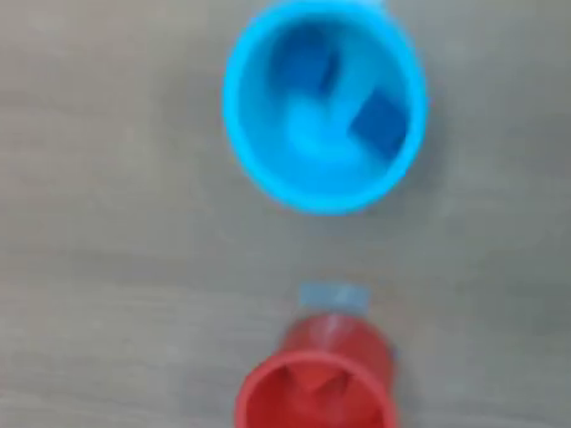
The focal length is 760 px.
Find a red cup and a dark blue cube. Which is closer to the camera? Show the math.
Red cup: pixel (315, 418), depth: about 51.2 cm
Dark blue cube: pixel (381, 120), depth: about 41.2 cm
Compare the depths: 41.2 < 51.2
Answer: dark blue cube
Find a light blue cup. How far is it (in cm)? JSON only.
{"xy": [295, 144], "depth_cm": 43.5}
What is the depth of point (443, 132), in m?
0.439
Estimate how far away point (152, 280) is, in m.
0.495
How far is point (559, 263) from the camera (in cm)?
46.3
